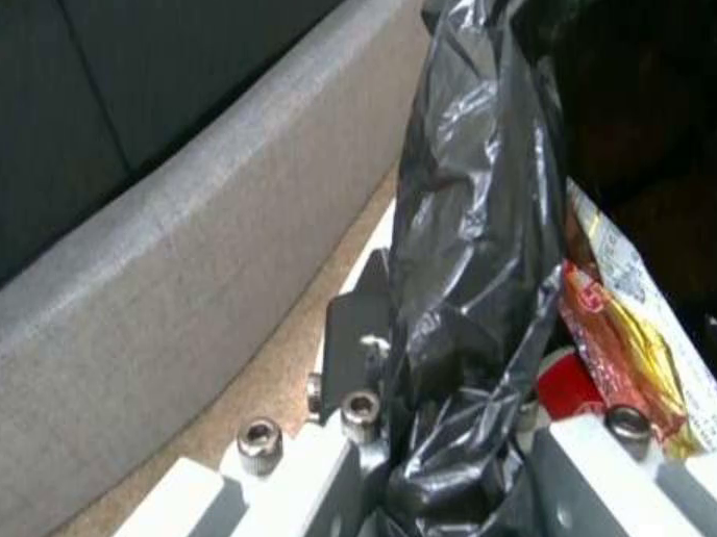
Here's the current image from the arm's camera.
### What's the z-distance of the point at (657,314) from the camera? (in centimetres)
18.7

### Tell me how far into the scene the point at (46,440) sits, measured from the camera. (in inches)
14.5

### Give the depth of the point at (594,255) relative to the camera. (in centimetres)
19.7

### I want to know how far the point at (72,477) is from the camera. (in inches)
15.9

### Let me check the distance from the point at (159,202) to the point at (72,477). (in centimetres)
19.3

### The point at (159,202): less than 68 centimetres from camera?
Yes.

